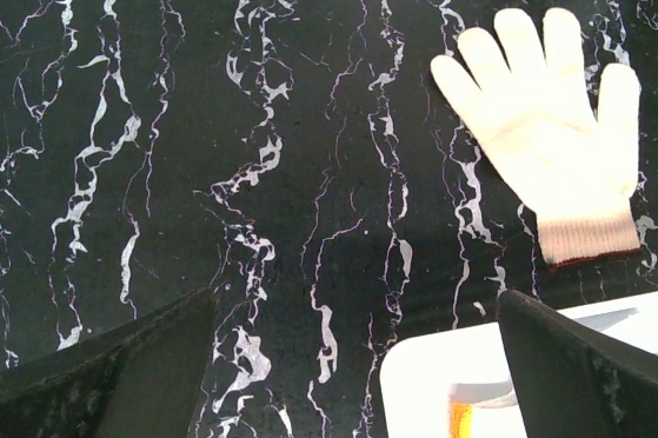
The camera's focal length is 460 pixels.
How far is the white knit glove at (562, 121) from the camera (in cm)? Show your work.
True span ≈ 21.0 cm
Endpoints: (497, 15), (639, 246)
Span in pixels = √((639 − 497)² + (246 − 15)²) = 271 px
Distance from the camera = focal length × true span ÷ span in pixels = 460 × 21.0 ÷ 271 = 35.6 cm
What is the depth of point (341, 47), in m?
0.36
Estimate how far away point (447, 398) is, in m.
0.30
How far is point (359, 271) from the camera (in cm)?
33.1
